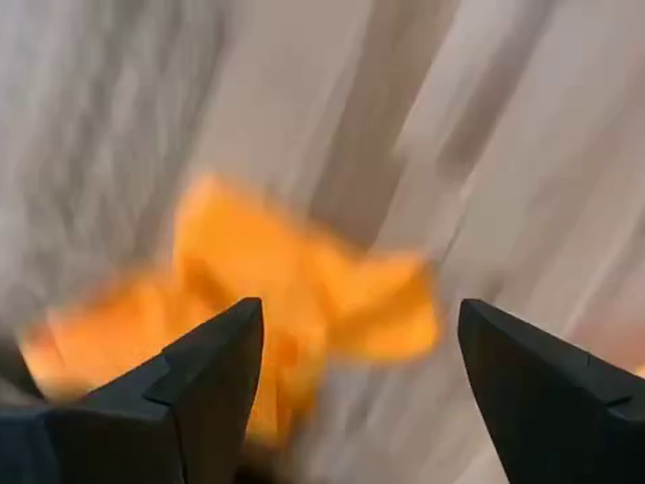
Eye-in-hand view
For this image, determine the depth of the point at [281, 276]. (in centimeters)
22.7 cm
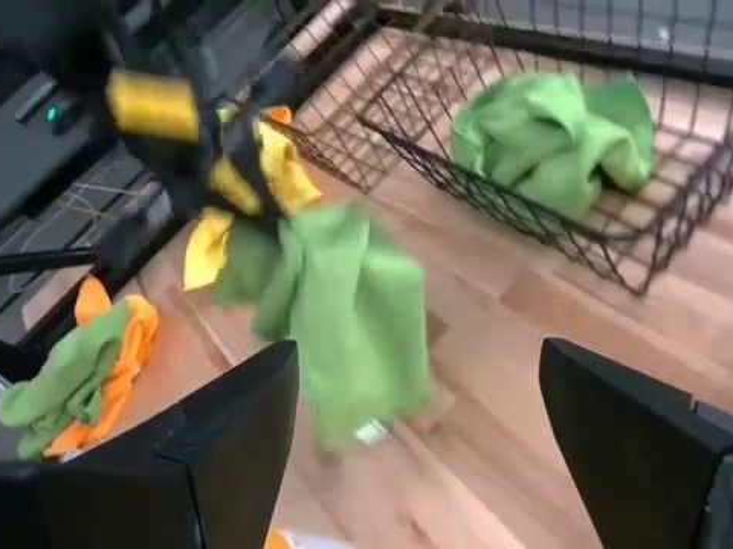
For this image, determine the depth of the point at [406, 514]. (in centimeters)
37.3 cm
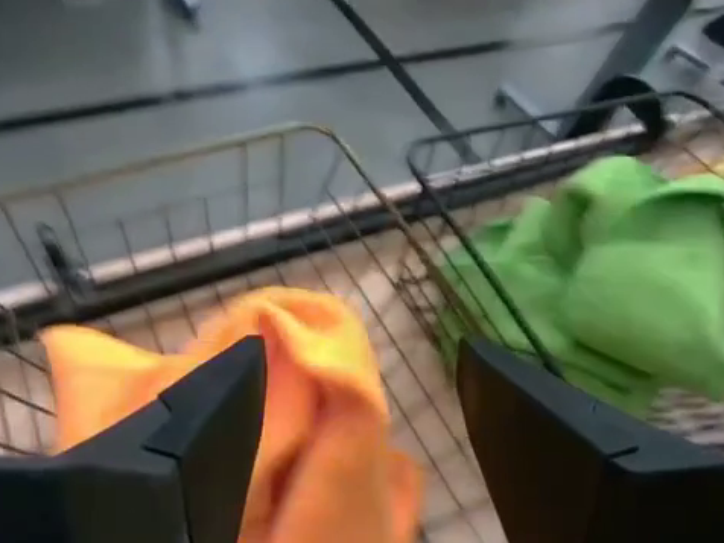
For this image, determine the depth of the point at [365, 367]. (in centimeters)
22.5 cm
